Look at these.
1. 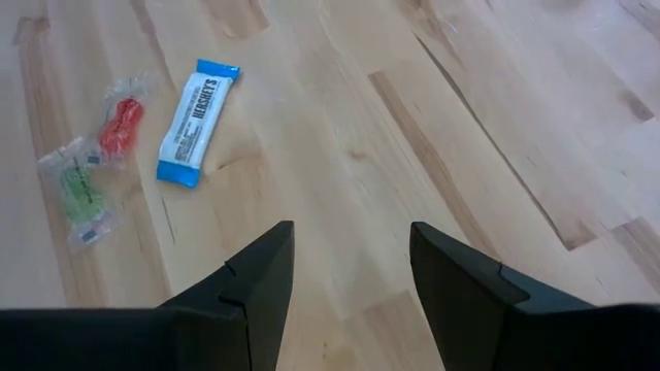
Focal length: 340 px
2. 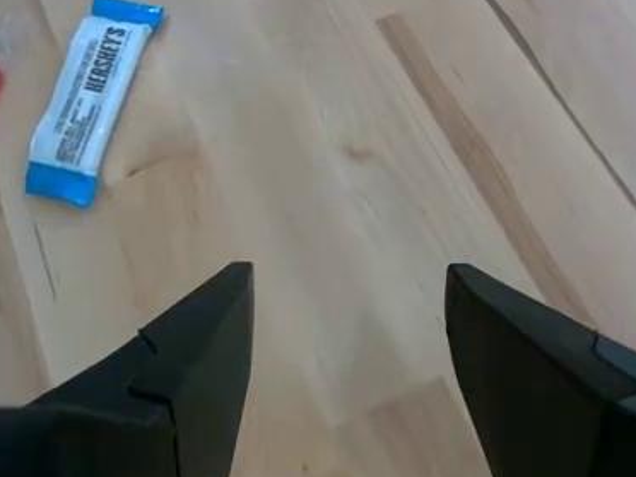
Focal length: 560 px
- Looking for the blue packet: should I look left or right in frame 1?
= left
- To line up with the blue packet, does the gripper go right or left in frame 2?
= left
